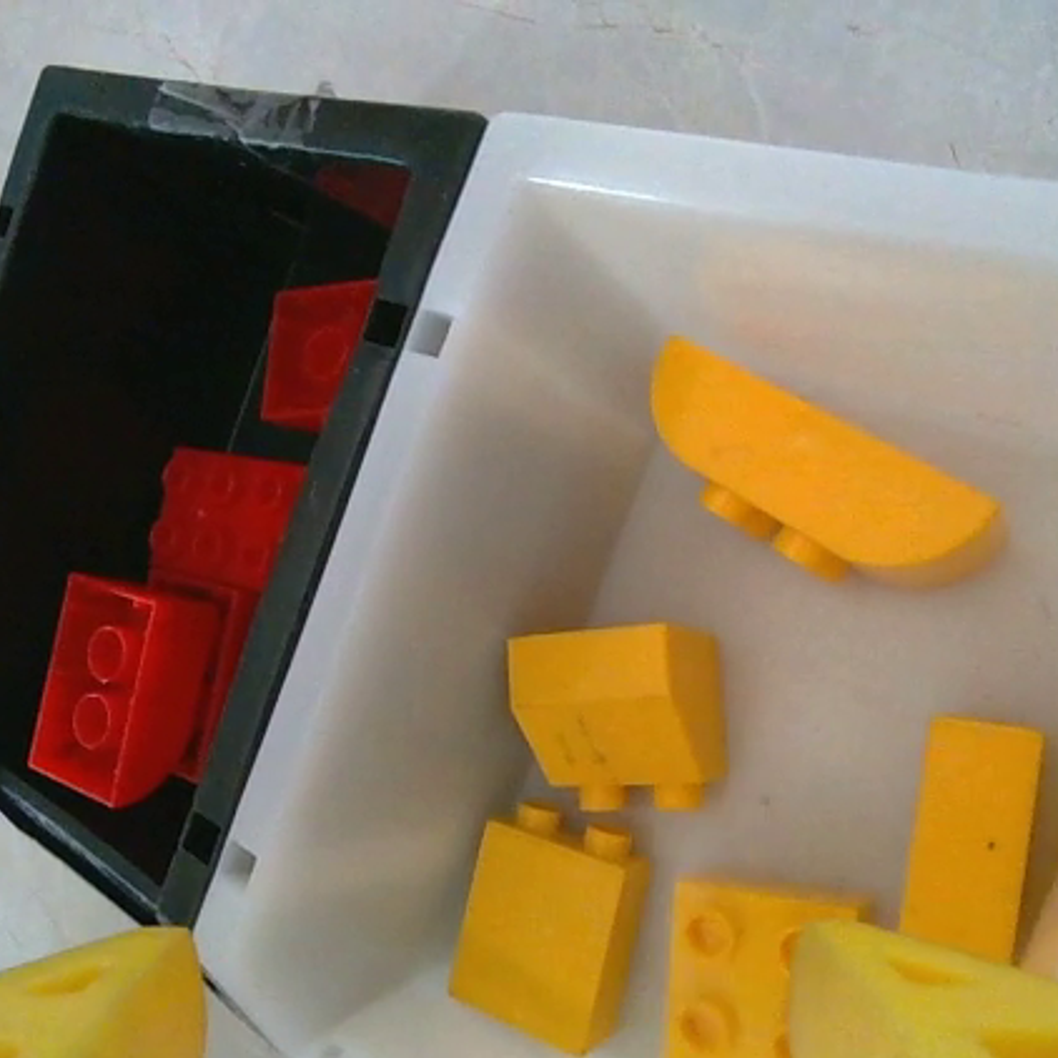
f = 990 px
To guard the yellow lego located at column 808, row 482 against a sideways collision with the red lego located at column 134, row 645, on which side of the yellow lego located at column 808, row 482 should a bumper go, left or right?
=> Left
Put a dot at the midpoint of the small red studded plastic brick located at column 229, row 502 and the yellow lego located at column 808, row 482: is the small red studded plastic brick located at column 229, row 502 to the dot's right or left?
=> Left
In a depth map where nearer surfaces are rendered brighter, which of the small red studded plastic brick located at column 229, row 502 or the yellow lego located at column 808, row 482 would appear darker?
=> The small red studded plastic brick
If a spotlight crossed the photo starting at the right edge, would it light the red lego located at column 134, row 645 after or before lighting the centre?
=> After
Suppose someone stood far beyond both objects, looking straight back toward the camera. Which would be farther from them, the small red studded plastic brick located at column 229, row 502 or the yellow lego located at column 808, row 482?
=> The yellow lego
